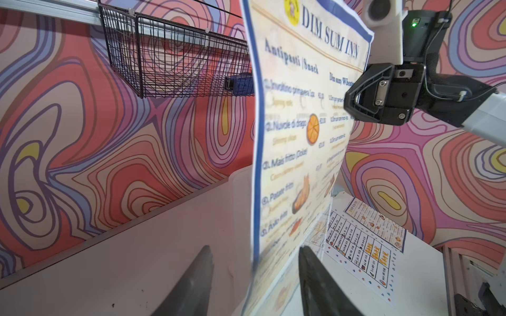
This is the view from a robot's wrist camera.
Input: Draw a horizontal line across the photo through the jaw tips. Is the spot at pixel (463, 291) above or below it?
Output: below
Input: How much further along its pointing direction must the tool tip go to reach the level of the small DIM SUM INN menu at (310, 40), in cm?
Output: 5.9
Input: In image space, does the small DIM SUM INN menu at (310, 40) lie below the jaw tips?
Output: no
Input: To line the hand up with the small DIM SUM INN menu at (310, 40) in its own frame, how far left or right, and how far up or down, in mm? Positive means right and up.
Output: (+33, +98)
